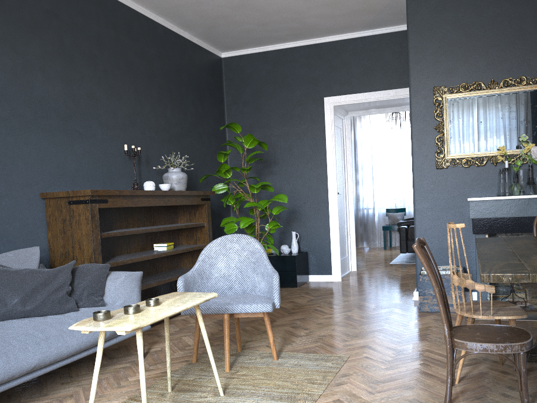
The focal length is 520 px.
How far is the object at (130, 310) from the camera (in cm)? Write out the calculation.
Edge pixels: (92, 317), (159, 302)
Actual size ≈ 30.9 cm
Size in the image = √((159 - 92)² + (317 - 302)²) = 69 px
Depth = focal length × actual size / size in the image = 520 × 30.9 / 69 = 232.9 cm
